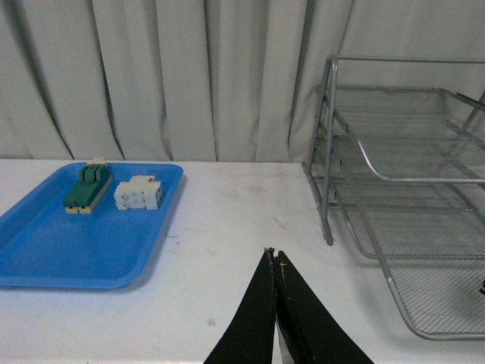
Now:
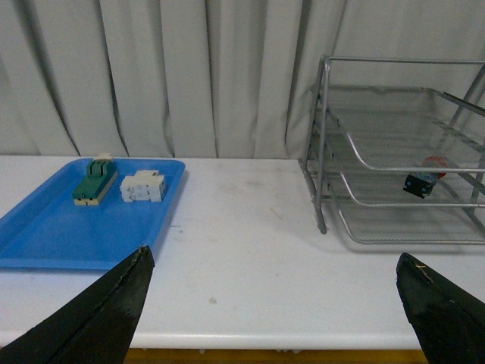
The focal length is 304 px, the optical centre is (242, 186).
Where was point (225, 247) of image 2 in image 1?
[225, 261]
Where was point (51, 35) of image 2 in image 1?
[41, 32]
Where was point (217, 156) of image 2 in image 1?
[217, 160]
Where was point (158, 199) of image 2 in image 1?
[154, 207]
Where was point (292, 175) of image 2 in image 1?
[295, 180]
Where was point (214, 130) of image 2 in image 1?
[214, 133]
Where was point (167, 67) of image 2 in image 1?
[163, 67]
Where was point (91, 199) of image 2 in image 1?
[83, 207]
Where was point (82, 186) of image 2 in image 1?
[74, 193]
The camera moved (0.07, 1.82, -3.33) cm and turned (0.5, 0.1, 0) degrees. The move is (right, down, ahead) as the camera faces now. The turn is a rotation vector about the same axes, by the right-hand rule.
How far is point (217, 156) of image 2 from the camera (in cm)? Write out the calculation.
Match in image 1: (217, 160)
Lens distortion: small
Without the rotation = (217, 160) rotated by (-0.5, -0.1, 0) degrees = (216, 163)
Disparity in y = 163 − 156 = 7 px, too small to triangulate
Estimated depth ≈ 77.3 cm
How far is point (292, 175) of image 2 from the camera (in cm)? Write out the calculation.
Match in image 1: (295, 180)
Lens distortion: small
Without the rotation = (295, 180) rotated by (-0.5, -0.1, 0) degrees = (294, 183)
Disparity in y = 183 − 175 = 8 px, too small to triangulate
Estimated depth ≈ 70.5 cm
